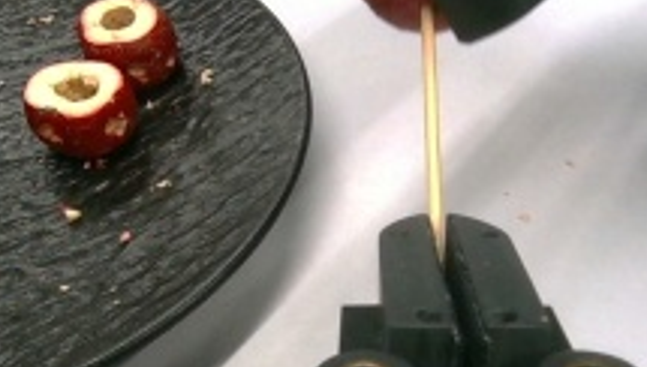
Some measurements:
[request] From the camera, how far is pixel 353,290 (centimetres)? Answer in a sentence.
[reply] The depth of pixel 353,290 is 17.8 centimetres.
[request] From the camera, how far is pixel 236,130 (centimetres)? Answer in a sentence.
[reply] The depth of pixel 236,130 is 19.7 centimetres.
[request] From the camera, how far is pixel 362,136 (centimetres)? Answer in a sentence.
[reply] The depth of pixel 362,136 is 22.3 centimetres.
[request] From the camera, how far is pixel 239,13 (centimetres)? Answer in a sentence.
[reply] The depth of pixel 239,13 is 23.4 centimetres.
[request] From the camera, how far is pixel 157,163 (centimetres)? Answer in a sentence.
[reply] The depth of pixel 157,163 is 19.4 centimetres.
